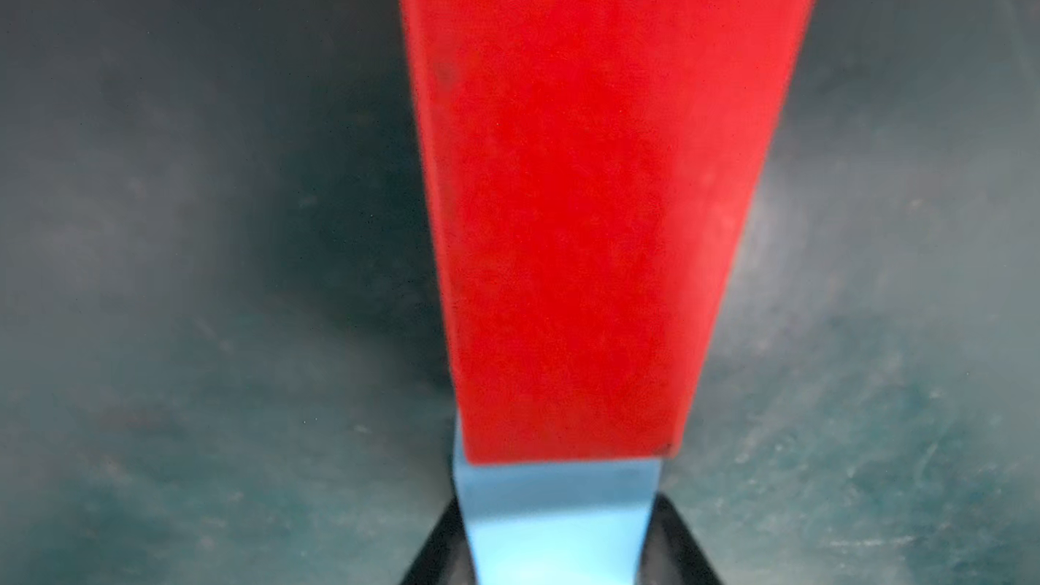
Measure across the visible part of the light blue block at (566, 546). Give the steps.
Actual span ≈ 3.1 cm
Edges: (467, 533), (639, 557)
Span in the image = sqrt((639 - 467)^2 + (557 - 533)^2) = 174 px
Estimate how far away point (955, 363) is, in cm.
7.7
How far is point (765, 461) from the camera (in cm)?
8.9
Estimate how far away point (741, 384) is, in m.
0.076
